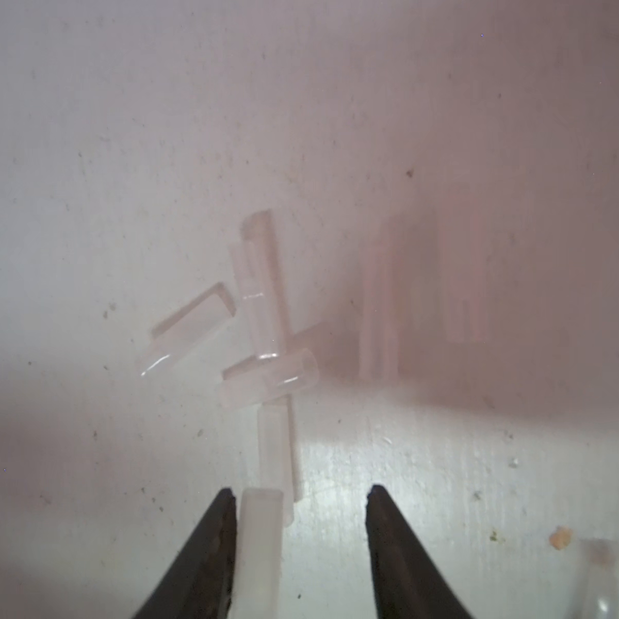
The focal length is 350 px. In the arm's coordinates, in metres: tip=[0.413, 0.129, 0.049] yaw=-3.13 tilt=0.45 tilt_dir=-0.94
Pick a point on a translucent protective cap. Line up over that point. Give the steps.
Translucent protective cap: at (288, 375)
Spot straight below the gripper: (334, 440)
Offset right in the image ~ -0.019 m
Offset up in the image ~ 0.022 m
Image right, in the arm's axes = (cos(yaw), sin(yaw)) = (cos(-3.13), sin(-3.13)) = (-1.000, -0.012)
Image up, in the arm's axes = (-sin(yaw), cos(yaw)) = (0.012, -1.000)
Move = offset right * image right + offset up * image up = -0.019 * (-1.000, -0.012) + 0.022 * (0.012, -1.000) = (0.019, -0.022) m
Goal = tip + move = (0.413, 0.129) + (0.019, -0.022) = (0.432, 0.107) m
Distance to move = sqrt(0.019**2 + (-0.022)**2) = 0.029 m
Lined up before the move (within 0.02 m)? 0.029 >= 0.02, so no
